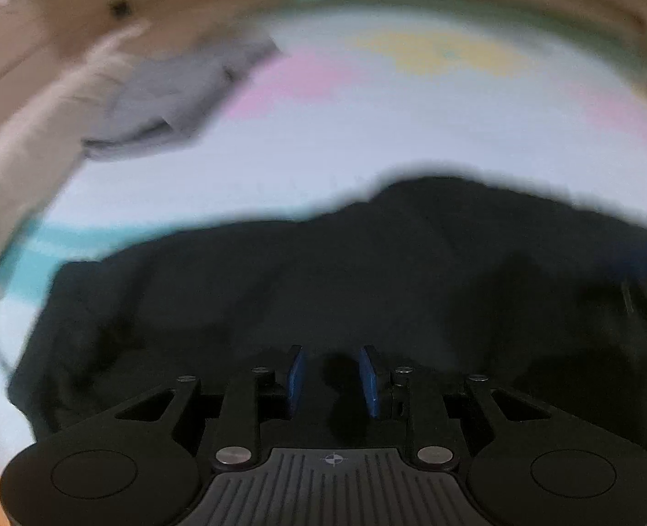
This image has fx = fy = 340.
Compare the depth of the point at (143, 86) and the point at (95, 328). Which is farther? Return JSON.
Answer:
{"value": "point at (143, 86)"}
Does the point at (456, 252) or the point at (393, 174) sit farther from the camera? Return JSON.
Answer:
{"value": "point at (393, 174)"}
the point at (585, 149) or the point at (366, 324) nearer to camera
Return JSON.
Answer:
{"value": "point at (366, 324)"}
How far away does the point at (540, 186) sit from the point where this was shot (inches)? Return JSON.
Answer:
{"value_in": 10.7}
